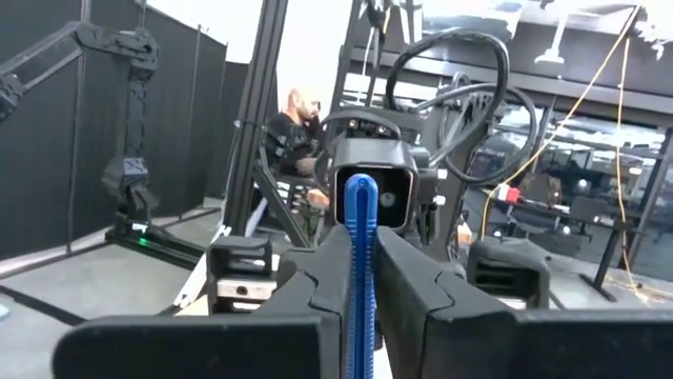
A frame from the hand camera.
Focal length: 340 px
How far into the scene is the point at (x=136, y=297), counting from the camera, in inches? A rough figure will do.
75

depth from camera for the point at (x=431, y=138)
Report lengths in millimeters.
385

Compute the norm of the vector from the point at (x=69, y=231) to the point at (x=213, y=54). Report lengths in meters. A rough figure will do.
1.96

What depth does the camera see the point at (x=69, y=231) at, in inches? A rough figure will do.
91

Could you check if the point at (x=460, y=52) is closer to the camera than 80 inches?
nope

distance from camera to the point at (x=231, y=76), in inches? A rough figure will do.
140

